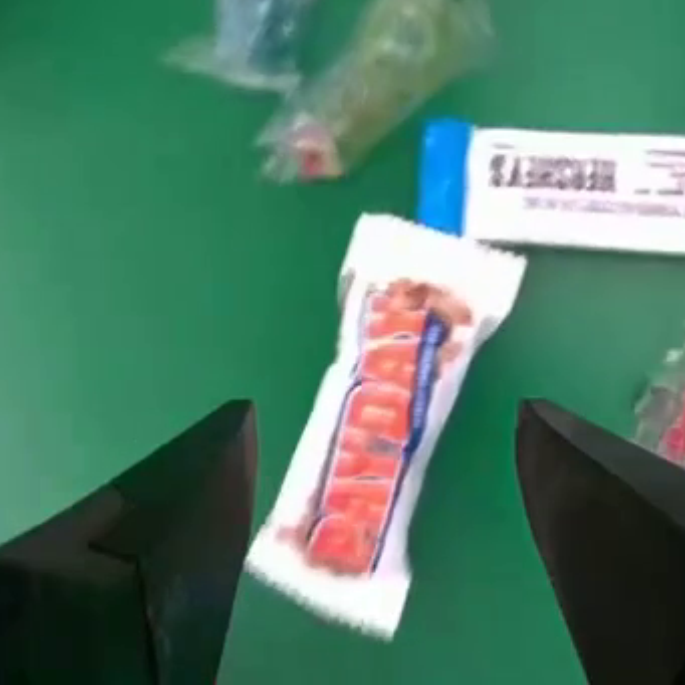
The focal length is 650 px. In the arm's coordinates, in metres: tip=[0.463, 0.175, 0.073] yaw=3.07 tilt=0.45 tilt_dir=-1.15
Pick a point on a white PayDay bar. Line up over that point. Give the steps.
White PayDay bar: at (386, 414)
Spot straight below the gripper: (413, 406)
Error right in the picture ~ -0.006 m
Error up in the picture ~ -0.001 m
Picture right, in the arm's axes = (cos(yaw), sin(yaw)) = (cos(3.07), sin(3.07)) = (-0.997, 0.072)
Picture up, in the arm's axes = (-sin(yaw), cos(yaw)) = (-0.072, -0.997)
Move = error right * picture right + error up * picture up = -0.006 * (-0.997, 0.072) + (-0.001) * (-0.072, -0.997) = (0.006, 0.001) m
New position = tip + move = (0.463, 0.175) + (0.006, 0.001) = (0.469, 0.176) m
Distance to move = sqrt(0.006**2 + 0.001**2) = 0.006 m
Already lined up (within 0.02 m)? 0.006 < 0.02, so yes
